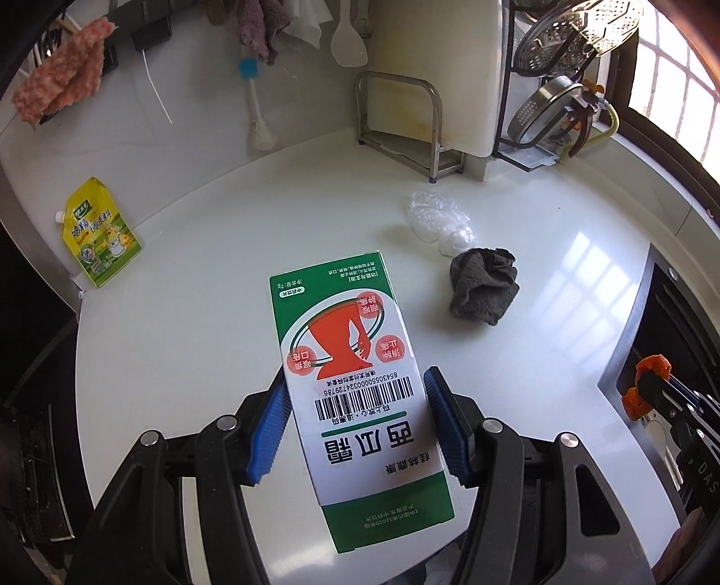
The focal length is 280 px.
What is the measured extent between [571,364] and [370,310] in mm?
253

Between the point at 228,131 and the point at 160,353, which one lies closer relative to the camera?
the point at 160,353

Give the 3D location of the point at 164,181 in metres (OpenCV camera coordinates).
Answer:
(-0.340, -0.208, 0.355)

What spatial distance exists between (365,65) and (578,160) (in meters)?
0.525

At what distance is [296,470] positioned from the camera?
0.630 feet

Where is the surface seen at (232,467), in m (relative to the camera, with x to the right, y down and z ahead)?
(-0.035, 0.046, 0.061)

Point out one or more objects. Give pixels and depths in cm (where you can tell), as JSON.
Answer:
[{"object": "yellow seasoning pouch", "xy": [99, 234]}, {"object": "dark grey rag", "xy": [486, 286], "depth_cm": 25.1}, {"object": "crumpled clear plastic wrap", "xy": [439, 223]}, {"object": "white counter", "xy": [203, 315], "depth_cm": 28.9}]

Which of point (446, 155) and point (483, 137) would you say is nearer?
point (483, 137)

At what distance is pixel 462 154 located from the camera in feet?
1.315

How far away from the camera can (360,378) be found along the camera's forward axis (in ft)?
0.330

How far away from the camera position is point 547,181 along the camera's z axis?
1.402 feet

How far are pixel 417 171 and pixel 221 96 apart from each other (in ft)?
1.198

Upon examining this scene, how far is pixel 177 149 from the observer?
0.336 metres

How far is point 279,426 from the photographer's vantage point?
0.093 meters

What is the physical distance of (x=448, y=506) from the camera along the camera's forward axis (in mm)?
83

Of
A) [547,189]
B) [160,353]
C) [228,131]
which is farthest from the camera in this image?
[547,189]

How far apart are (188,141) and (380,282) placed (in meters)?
0.453

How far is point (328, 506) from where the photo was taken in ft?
0.264
